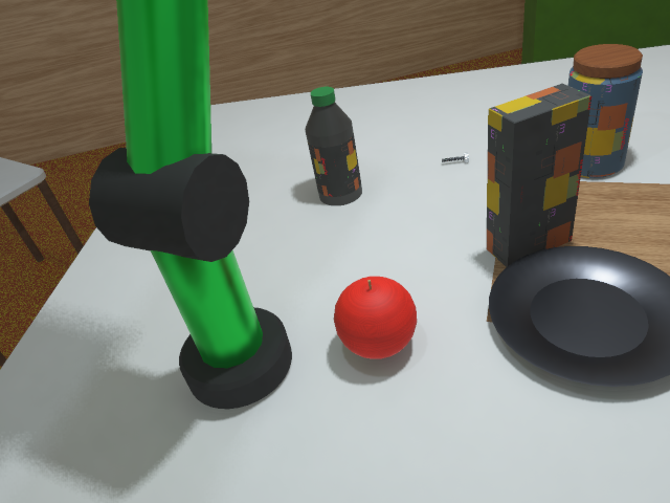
Can you estimate how far the box at pixel column 534, row 171 is from the jar at pixel column 609, row 103?
About 18.6 cm

What distance separates the bottle at pixel column 332, row 150 from the camera?
About 67.9 cm

Point column 428, row 93 or the jar at pixel column 609, row 103: which one is nearer the camera?
The jar at pixel column 609, row 103

